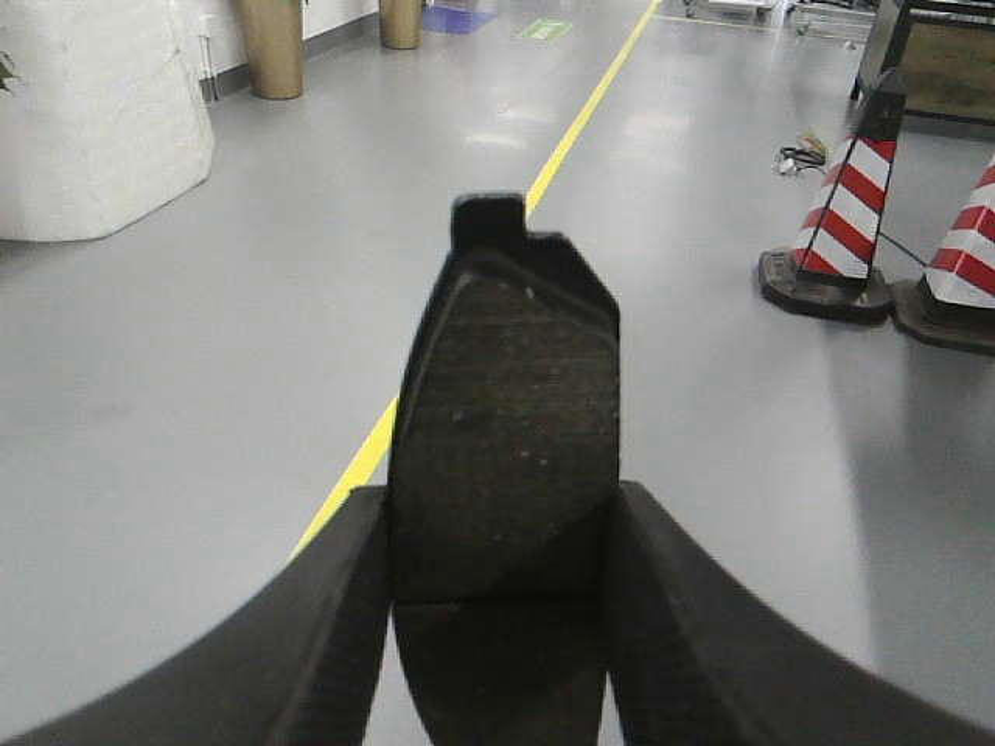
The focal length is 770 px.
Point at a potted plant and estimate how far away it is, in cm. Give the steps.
Location: (285, 61)
Opposite edges: (246, 49), (302, 49)
Size in the image = 302 - 246 = 56 px
Physical size ~ 25.9 cm
Distance from the camera = focal length * physical size / size in the image = 770 * 25.9 / 56 = 356.1 cm
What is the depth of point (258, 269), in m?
2.305
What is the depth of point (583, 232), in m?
2.659
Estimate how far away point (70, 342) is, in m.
1.934
